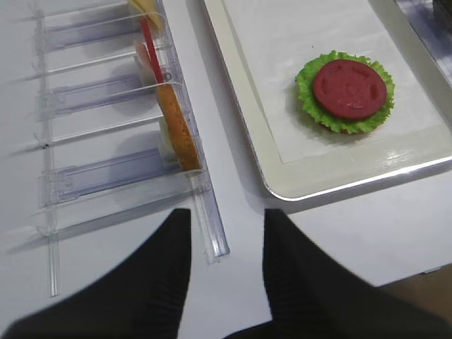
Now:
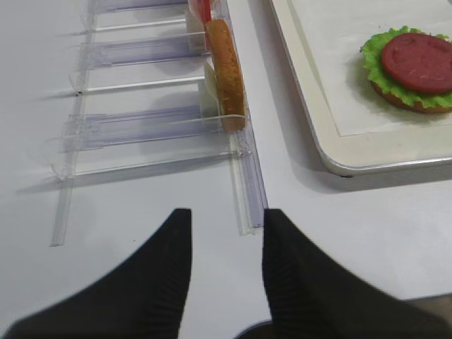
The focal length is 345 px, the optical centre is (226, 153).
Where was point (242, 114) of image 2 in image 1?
[198, 167]
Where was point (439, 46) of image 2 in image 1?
[361, 71]
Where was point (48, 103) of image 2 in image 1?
[18, 159]
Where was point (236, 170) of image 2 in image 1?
[199, 205]
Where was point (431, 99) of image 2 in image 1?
[355, 125]
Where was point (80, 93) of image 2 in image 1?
[47, 146]
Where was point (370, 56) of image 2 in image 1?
[304, 86]
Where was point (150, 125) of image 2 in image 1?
[117, 171]
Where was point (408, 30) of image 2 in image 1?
[336, 55]
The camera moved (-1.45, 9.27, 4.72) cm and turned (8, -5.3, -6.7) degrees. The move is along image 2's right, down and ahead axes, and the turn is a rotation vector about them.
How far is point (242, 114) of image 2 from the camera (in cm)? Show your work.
Same point in image 1: (198, 167)
Lens distortion: small
With the camera's turn undone = (198, 167) rotated by (-8, 5.3, 6.7) degrees = (225, 214)
Shift in y = 214 − 114 = 100 px
Pixels from centre = 214 − 153 = 61 px
Depth = (focal length × move down − pixels from centre × move ahead) ÷ shift = (345 × 9.27 − 61 × 4.72) ÷ 100 = (3198.15 − 287.92) ÷ 100 = 2910.23 ÷ 100 = 29.1 cm
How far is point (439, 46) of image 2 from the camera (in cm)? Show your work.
Same point in image 1: (361, 71)
Lens distortion: small
With the camera's turn undone = (361, 71) rotated by (-8, 5.3, 6.7) degrees = (402, 137)
Shift in y = 137 − 46 = 91 px
Pixels from centre = 137 − 153 = -16 px
Depth = (focal length × move down − pixels from centre × move ahead) ÷ shift = (345 × 9.27 − (-16) × 4.72) ÷ 91 = (3198.15 − (-75.52)) ÷ 91 = 3273.67 ÷ 91 = 36.0 cm
